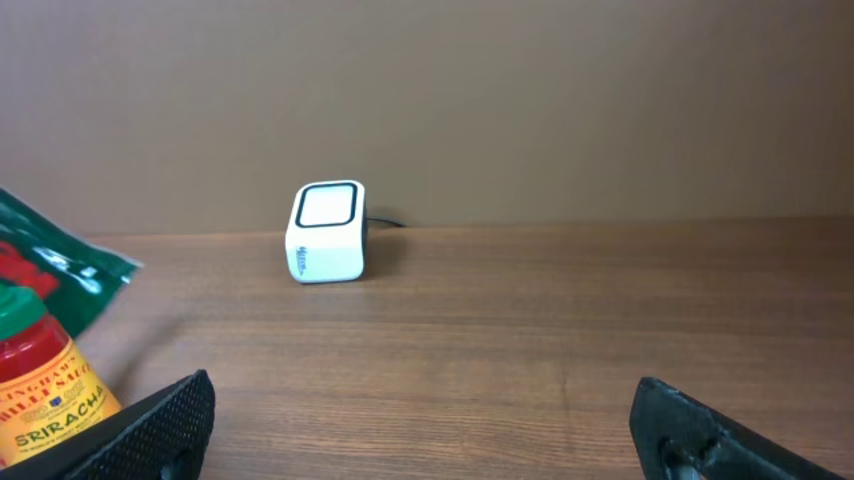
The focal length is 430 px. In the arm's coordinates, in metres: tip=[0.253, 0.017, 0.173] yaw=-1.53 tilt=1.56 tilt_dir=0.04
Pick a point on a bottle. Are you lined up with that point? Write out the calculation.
Bottle: pixel (58, 400)
Where the gripper would land if lowered straight down: below the picture
Gap right in the picture ≈ -0.199 m
Gap up in the picture ≈ 0.095 m
Picture right, in the arm's axes = (cos(yaw), sin(yaw)) = (cos(-1.53), sin(-1.53)) = (0.041, -0.999)
Picture up, in the arm's axes = (-sin(yaw), cos(yaw)) = (0.999, 0.041)
Move = gap right × picture right + gap up × picture up = -0.199 × (0.041, -0.999) + 0.095 × (0.999, 0.041) = (0.087, 0.203) m
Goal = tip + move = (0.253, 0.017) + (0.087, 0.203) = (0.340, 0.220) m
Length of the move = √(0.087² + 0.203²) = 0.221 m
Lined up (within 0.02 m)? 0.221 ≥ 0.02, so no
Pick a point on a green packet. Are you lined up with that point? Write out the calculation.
Green packet: pixel (75, 272)
Where the gripper would land if lowered straight down: below the picture
Gap right in the picture ≈ -0.293 m
Gap up in the picture ≈ 0.231 m
Picture right, in the arm's axes = (cos(yaw), sin(yaw)) = (cos(-1.53), sin(-1.53)) = (0.041, -0.999)
Picture up, in the arm's axes = (-sin(yaw), cos(yaw)) = (0.999, 0.041)
Move = gap right × picture right + gap up × picture up = -0.293 × (0.041, -0.999) + 0.231 × (0.999, 0.041) = (0.219, 0.302) m
Goal = tip + move = (0.253, 0.017) + (0.219, 0.302) = (0.472, 0.319) m
Length of the move = √(0.219² + 0.302²) = 0.373 m
Lined up (within 0.02 m)? 0.373 ≥ 0.02, so no
